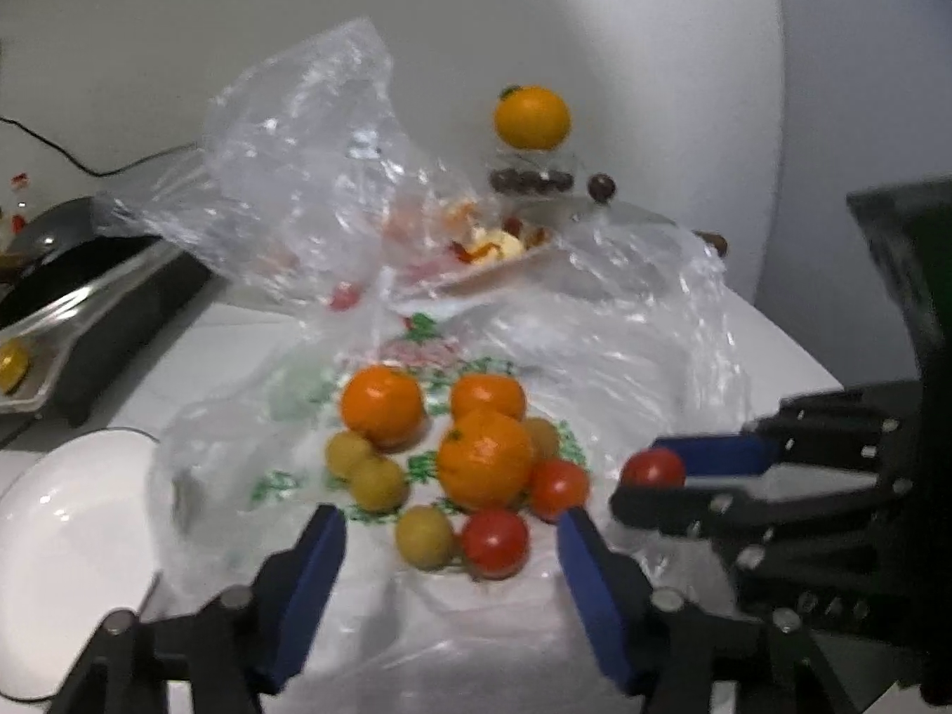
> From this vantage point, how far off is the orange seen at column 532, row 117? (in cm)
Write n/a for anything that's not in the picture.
approx. 42.6 cm
